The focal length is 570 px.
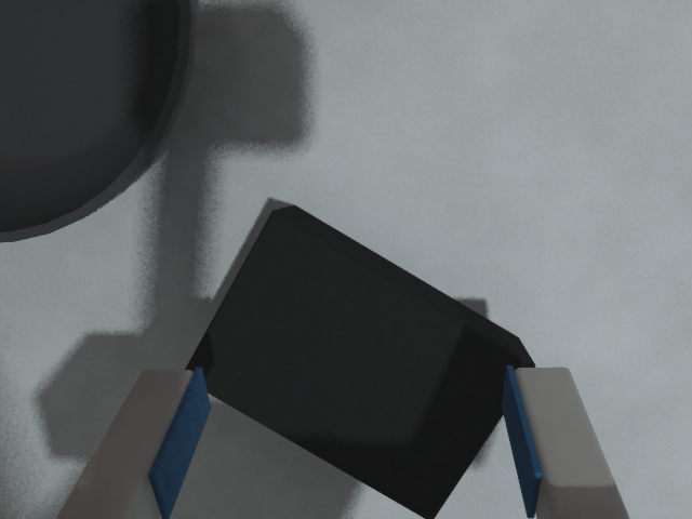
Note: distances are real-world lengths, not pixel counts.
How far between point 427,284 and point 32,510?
17.7cm

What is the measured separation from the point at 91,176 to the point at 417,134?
0.352ft

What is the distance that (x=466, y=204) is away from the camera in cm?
19.1

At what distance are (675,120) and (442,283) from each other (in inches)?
3.66

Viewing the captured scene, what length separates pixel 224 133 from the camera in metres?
0.199

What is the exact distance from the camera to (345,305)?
169 mm

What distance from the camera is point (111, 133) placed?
197mm

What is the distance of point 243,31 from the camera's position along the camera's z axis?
0.632 ft

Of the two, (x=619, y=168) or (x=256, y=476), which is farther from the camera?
(x=256, y=476)

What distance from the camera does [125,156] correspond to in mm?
188

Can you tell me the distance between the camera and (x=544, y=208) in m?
0.188

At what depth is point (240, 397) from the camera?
0.178 m

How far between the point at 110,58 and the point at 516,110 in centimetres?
13.6

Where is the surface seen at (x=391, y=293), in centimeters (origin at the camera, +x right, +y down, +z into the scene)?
(1.4, 1.0, 16.7)

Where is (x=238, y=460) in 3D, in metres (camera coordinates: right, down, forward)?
(-0.040, 0.075, 0.216)
